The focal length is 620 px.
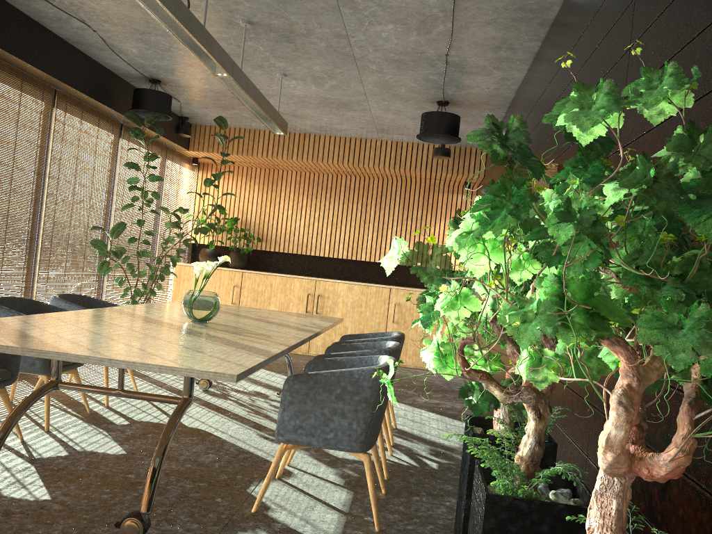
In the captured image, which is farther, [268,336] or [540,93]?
[540,93]

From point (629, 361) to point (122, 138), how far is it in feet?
26.6

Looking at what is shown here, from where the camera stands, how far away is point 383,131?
8.86m

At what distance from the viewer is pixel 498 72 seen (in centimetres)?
591

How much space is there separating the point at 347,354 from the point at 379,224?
6.29 metres

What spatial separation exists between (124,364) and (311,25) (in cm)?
351

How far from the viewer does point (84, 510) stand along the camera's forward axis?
337cm

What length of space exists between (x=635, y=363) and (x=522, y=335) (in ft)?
0.89

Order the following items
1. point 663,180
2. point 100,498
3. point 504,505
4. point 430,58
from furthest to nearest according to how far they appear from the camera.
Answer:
point 430,58
point 100,498
point 504,505
point 663,180

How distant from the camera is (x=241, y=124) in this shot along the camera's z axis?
9447 mm

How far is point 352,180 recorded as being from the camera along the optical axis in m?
10.6

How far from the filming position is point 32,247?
6.53 meters

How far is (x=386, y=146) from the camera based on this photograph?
31.4 feet

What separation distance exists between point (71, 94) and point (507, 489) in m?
6.71

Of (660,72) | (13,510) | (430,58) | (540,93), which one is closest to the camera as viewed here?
(660,72)

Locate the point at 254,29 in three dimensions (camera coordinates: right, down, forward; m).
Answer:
(-0.90, -2.11, 5.47)

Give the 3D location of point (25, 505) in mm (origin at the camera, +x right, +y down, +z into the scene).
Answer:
(-1803, 1299, 3363)

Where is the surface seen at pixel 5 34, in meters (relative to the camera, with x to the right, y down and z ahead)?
(-3.10, -2.06, 5.45)

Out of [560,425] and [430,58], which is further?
[430,58]

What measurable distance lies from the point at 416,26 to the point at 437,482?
3.57 m

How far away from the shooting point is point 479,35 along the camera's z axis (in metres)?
5.08

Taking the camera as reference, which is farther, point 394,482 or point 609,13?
point 394,482

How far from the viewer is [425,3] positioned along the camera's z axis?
15.1ft
